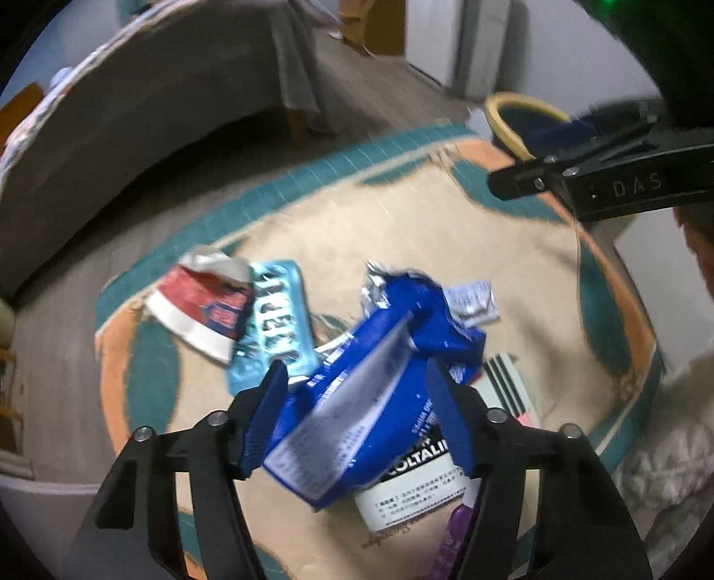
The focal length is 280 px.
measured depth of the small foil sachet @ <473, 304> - 18.8 centimeters
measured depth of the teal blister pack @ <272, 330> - 18.3 centimeters
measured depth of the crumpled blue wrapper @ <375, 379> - 13.9 centimeters
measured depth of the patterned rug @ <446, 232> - 22.4 centimeters
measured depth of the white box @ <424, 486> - 12.6 centimeters
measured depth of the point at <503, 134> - 25.5 centimeters
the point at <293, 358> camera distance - 17.5 centimeters
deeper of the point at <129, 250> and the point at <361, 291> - The point at <129, 250>
